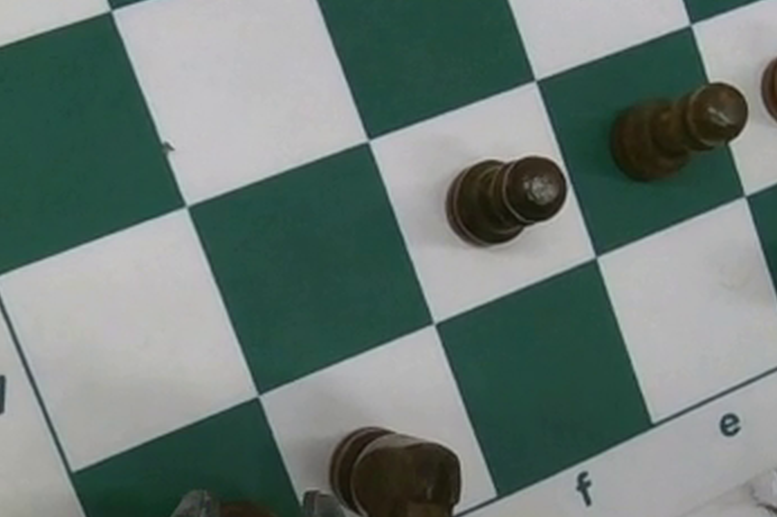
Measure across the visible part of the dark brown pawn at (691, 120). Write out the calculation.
Actual span ≈ 2.7 cm
Edges: (616, 158), (741, 96)
Span in the image = √((741 - 616)² + (158 - 96)²) = 140 px
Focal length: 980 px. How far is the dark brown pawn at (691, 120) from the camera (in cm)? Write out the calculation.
Depth = focal length · actual span / span in the image = 980 · 2.7 / 140 = 18.9 cm
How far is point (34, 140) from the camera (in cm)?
17.1
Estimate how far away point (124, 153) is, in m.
0.175
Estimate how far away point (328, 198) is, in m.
0.183
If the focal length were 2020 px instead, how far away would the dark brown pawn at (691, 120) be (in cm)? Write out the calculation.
Depth = focal length · actual span / span in the image = 2020 · 2.7 / 140 = 39.0 cm
